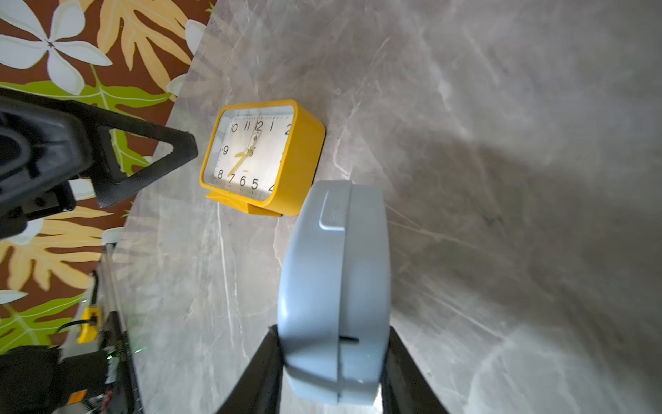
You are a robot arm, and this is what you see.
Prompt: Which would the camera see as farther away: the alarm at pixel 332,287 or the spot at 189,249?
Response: spot at 189,249

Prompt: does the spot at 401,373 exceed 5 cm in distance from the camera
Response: Yes.

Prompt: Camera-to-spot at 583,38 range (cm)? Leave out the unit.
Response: 13.7

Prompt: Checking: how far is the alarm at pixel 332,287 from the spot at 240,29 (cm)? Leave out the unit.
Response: 46.5

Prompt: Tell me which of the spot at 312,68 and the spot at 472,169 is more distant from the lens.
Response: spot at 312,68

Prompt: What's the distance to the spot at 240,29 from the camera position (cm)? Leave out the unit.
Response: 39.5

